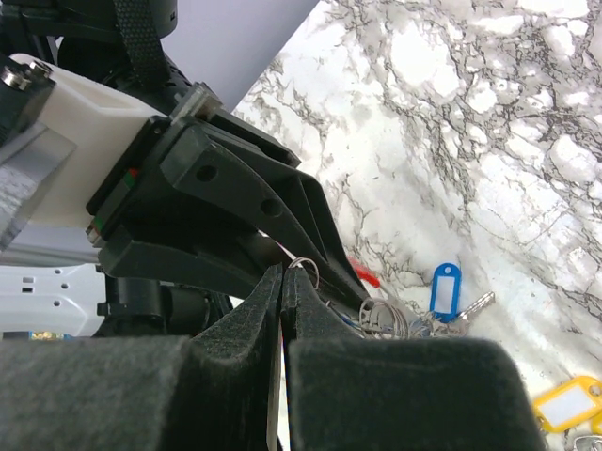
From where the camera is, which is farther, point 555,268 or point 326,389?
point 555,268

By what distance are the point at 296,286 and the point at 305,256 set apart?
5.1 cm

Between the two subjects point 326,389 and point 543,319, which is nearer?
point 326,389

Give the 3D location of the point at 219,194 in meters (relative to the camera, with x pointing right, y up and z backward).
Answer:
(-0.031, 0.012, -0.139)

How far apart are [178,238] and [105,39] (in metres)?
0.095

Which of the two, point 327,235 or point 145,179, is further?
point 327,235

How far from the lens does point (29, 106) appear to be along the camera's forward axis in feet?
0.326

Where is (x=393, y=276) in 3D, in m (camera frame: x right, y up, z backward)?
(0.083, -0.045, -0.340)

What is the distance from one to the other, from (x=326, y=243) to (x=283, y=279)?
2.98 inches

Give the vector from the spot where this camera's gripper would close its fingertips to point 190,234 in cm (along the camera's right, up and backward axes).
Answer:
(-4.1, 1.5, -1.0)

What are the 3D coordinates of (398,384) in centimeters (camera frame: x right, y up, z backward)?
(0.8, -1.4, -3.2)

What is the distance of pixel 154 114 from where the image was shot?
13.5 centimetres

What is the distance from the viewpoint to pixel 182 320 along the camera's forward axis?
17.72 inches

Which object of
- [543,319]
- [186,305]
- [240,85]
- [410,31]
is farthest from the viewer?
[240,85]

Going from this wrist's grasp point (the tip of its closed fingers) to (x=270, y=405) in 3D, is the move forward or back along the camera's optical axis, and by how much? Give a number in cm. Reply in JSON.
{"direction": "back", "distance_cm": 8.1}

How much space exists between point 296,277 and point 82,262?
676 millimetres

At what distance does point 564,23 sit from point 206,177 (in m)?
0.327

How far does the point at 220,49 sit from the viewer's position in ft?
1.753

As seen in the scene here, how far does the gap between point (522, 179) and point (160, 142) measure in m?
0.273

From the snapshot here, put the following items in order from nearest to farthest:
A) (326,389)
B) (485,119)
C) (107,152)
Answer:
(326,389)
(107,152)
(485,119)

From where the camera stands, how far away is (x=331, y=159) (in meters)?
0.419

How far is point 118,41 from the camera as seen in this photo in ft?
0.539

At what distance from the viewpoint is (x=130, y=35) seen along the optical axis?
0.161m

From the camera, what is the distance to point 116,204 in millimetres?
137

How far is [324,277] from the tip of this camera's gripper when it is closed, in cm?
3.2

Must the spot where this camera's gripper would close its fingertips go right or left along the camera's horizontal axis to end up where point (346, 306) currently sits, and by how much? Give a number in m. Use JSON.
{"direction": "right", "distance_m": 0.029}

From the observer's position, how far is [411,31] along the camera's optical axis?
38.7 centimetres
